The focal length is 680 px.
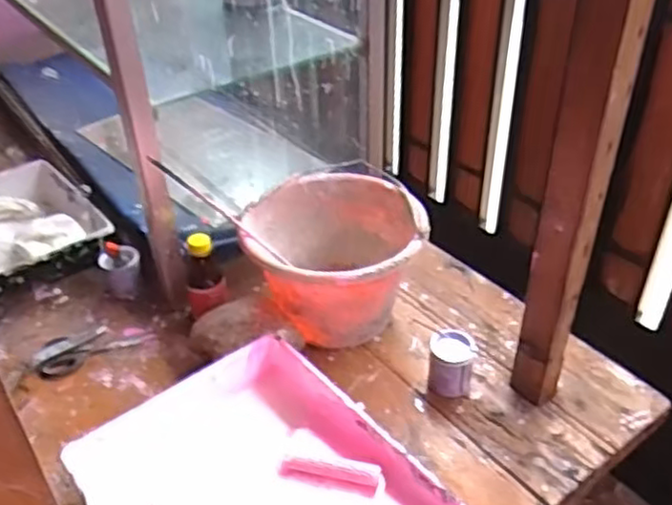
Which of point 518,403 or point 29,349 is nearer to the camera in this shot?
point 518,403

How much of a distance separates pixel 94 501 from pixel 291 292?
33.2cm

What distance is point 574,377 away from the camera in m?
0.896

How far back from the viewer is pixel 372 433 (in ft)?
2.429

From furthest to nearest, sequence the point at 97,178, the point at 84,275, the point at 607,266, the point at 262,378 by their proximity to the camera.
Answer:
1. the point at 607,266
2. the point at 97,178
3. the point at 84,275
4. the point at 262,378

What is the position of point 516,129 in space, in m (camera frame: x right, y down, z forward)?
(0.381, -0.259, 1.441)

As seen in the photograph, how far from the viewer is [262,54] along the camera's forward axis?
926 mm

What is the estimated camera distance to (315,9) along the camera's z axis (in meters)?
0.929

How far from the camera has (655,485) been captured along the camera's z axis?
5.119ft

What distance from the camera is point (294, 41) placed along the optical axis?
93.7cm

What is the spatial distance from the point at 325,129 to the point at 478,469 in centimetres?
53.9

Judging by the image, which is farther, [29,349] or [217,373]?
[29,349]

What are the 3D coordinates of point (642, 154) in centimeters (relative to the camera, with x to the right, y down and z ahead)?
(55.9, -17.9, 125.0)

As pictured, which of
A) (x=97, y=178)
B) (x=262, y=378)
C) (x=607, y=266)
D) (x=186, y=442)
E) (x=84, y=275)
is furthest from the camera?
(x=607, y=266)

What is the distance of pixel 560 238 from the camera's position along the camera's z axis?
72.1 cm

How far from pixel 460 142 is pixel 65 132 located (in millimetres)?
862

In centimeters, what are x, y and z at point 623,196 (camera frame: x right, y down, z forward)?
(55.1, -10.8, 131.3)

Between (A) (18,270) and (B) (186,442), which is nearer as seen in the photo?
(B) (186,442)

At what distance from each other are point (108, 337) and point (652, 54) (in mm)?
989

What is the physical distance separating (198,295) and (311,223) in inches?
8.03

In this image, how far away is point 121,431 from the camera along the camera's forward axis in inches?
30.23

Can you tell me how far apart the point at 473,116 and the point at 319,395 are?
35.77 inches

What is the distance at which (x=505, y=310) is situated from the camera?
1.006 meters
